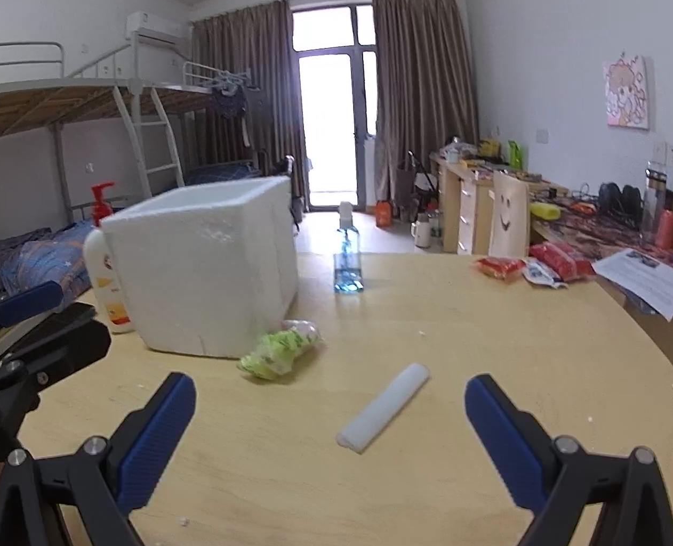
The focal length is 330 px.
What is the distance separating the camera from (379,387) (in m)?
0.278

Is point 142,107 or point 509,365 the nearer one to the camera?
point 509,365

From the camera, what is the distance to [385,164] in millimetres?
3443

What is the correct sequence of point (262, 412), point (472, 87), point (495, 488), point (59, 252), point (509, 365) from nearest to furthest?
1. point (495, 488)
2. point (262, 412)
3. point (509, 365)
4. point (59, 252)
5. point (472, 87)

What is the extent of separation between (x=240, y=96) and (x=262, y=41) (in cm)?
114.8

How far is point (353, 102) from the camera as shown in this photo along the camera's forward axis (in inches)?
133.88

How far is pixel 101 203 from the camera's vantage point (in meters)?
0.317

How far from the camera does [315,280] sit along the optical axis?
491mm

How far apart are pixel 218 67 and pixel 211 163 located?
1.243 m

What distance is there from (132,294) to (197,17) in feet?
14.787

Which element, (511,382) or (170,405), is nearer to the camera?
(170,405)

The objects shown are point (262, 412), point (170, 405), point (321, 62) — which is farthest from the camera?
point (321, 62)

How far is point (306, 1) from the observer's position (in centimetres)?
282.5

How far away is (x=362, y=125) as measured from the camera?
11.404 feet

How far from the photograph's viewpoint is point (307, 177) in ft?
12.261

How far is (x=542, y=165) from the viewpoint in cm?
168.8

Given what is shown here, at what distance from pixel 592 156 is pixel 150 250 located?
1685 mm

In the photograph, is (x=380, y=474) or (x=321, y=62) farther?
(x=321, y=62)

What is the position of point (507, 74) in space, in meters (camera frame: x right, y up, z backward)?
(1.373, 1.598, -2.005)

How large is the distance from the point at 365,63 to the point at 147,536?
4014 mm

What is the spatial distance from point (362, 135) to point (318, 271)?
11.197 ft

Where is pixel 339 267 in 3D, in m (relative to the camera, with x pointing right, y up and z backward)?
(0.004, 0.008, -0.439)

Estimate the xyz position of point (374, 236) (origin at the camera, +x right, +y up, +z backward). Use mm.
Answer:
(348, 336, -3015)
